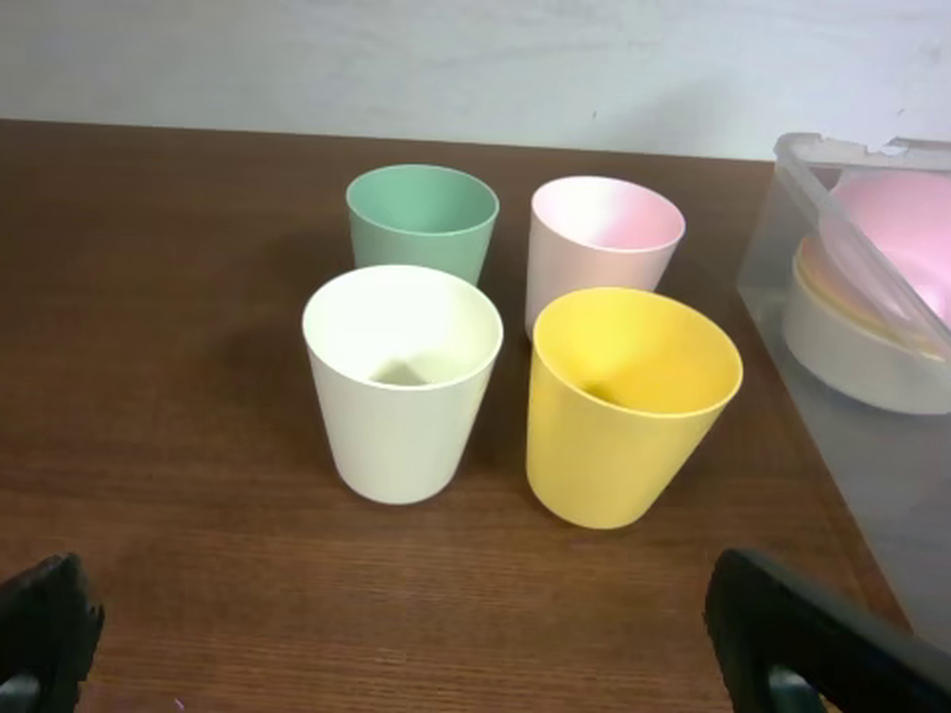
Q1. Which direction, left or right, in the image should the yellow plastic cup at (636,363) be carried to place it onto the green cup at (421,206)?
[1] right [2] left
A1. 2

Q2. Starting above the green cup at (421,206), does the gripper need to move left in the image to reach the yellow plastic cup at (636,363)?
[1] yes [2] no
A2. 2

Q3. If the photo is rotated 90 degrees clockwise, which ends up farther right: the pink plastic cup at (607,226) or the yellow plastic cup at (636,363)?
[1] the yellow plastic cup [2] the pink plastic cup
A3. 2

